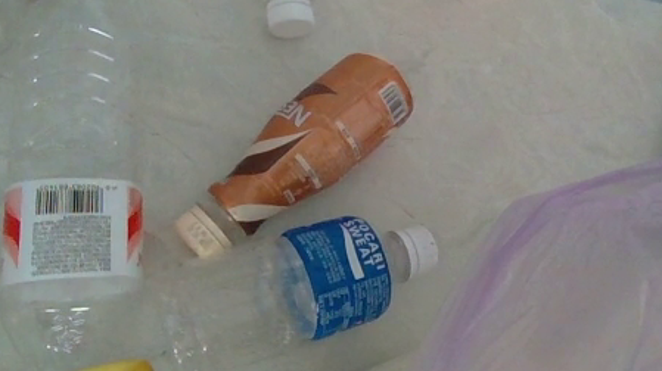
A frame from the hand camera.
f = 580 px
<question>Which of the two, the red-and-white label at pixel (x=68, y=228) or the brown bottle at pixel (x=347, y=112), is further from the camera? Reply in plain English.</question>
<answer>When the red-and-white label at pixel (x=68, y=228) and the brown bottle at pixel (x=347, y=112) are compared by camera distance, the farther is the brown bottle.</answer>
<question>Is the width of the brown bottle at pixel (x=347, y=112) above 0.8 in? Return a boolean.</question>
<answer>true</answer>
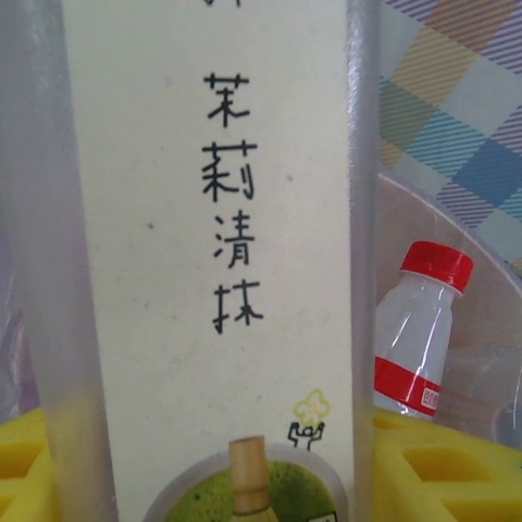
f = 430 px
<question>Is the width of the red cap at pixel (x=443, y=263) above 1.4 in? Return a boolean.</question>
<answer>false</answer>
